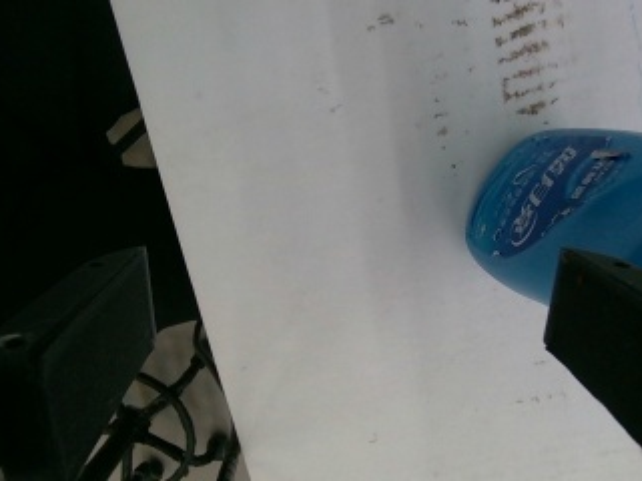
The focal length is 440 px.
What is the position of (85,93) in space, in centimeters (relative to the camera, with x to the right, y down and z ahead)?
(-23.5, -14.7, 42.5)

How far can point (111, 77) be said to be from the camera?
43.2 cm

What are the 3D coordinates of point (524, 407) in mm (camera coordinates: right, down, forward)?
(142, 117, 308)

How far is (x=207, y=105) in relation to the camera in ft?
0.908

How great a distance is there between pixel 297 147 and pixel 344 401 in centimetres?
18.4

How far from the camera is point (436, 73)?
0.264 meters

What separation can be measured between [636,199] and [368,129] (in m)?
0.160

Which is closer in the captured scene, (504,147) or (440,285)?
(504,147)

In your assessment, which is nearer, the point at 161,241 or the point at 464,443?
the point at 464,443

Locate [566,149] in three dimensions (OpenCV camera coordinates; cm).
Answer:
(11.4, -4.2, 20.4)

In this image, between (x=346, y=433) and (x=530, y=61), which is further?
(x=346, y=433)

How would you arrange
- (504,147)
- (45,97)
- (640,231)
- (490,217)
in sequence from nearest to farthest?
(640,231), (490,217), (504,147), (45,97)

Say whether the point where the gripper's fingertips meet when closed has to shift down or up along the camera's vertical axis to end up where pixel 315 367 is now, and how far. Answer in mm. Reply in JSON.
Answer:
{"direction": "down", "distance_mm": 85}

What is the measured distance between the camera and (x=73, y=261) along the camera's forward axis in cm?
41.1

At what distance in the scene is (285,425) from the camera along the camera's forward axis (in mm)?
325

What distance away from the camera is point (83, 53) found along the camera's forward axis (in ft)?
1.317

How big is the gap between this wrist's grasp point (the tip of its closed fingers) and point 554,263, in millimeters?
108

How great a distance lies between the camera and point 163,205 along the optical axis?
1.478 feet

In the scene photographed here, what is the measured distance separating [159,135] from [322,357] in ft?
0.618

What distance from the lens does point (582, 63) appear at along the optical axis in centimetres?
25.8

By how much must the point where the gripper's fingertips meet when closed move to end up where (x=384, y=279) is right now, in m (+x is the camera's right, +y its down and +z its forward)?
(0.037, 0.020, 0.182)

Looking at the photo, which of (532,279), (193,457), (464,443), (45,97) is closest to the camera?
(532,279)

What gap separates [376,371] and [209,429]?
914 millimetres

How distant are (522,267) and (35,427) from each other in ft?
0.638

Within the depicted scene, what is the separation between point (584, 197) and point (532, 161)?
0.063 m

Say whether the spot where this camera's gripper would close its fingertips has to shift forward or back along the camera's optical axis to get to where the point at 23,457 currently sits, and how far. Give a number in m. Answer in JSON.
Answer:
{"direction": "back", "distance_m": 0.053}

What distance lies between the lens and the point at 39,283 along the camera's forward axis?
1.298ft
